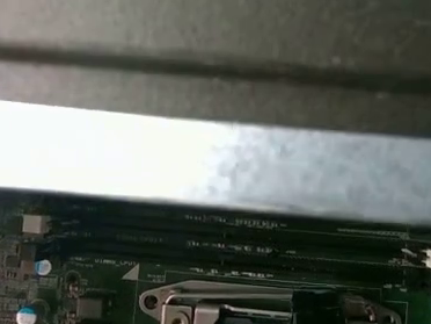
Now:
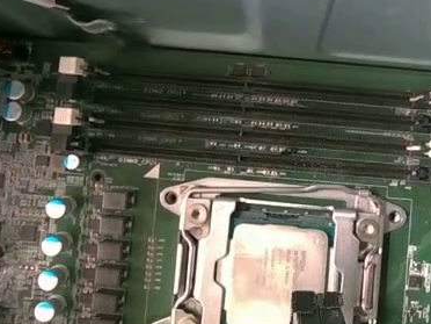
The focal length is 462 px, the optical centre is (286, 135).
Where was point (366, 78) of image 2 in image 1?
hidden
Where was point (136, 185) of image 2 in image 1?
[113, 287]
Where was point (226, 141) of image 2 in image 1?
[209, 240]
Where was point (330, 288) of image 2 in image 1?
out of view
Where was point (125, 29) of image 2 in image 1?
hidden
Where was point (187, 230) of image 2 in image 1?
out of view
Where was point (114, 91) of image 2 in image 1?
hidden
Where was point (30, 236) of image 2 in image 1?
out of view
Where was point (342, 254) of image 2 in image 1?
out of view
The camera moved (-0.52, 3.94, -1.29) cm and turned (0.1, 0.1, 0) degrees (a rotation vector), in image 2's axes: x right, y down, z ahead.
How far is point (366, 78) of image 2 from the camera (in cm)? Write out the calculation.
Same point in image 1: hidden, so can't triangulate
Estimated depth ≈ 19.5 cm
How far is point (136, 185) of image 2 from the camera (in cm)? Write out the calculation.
Same point in image 1: (113, 287)
Lens distortion: small
Without the rotation = (113, 287) rotated by (-0.1, -0.1, 0) degrees = (112, 288)
Shift in y = 288 - 185 = 103 px
Pixels from centre = 288 - 135 = 153 px
Depth = (focal length × move down - pixels from centre × move ahead) / shift = (462 × 3.94 - 153 × (-1.29)) / 103 = (1820.28 - (-197.37)) / 103 = 2017.65 / 103 = 19.6 cm
